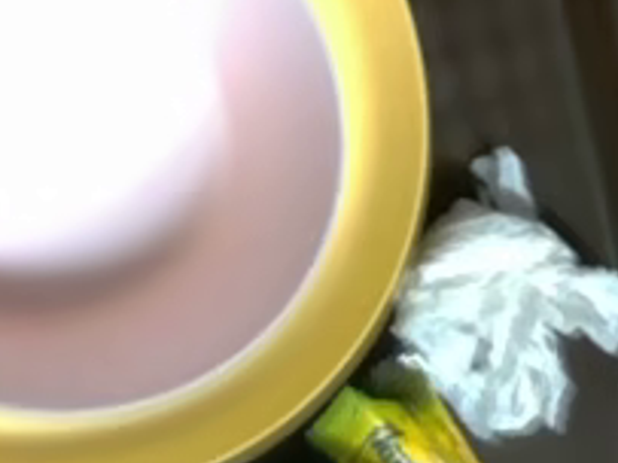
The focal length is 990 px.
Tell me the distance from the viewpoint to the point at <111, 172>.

Approx. 10.7 in

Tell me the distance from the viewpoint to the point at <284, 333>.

Approx. 11.4 in

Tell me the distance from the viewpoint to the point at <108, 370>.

Approx. 10.8 in

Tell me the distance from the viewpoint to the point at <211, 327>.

Approx. 11.2 in

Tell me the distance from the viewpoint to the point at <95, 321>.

Approx. 10.7 in

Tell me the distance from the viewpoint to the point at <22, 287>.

Approx. 10.4 in

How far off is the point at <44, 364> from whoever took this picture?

Approx. 10.5 in

